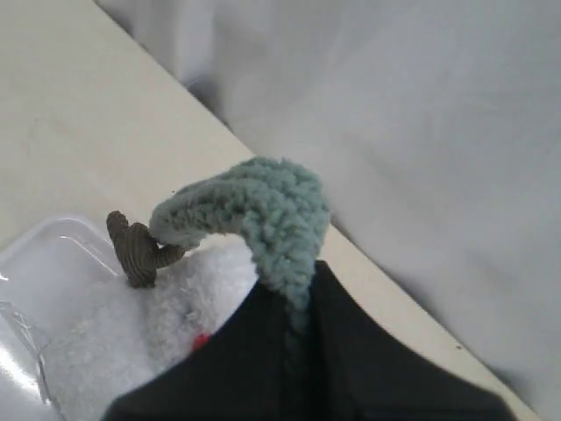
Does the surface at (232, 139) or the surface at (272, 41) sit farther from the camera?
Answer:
The surface at (232, 139).
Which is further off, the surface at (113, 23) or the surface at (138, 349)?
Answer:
The surface at (113, 23).
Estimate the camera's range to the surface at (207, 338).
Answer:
Around 24.1 cm.
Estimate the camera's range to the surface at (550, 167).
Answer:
Around 37.2 cm.
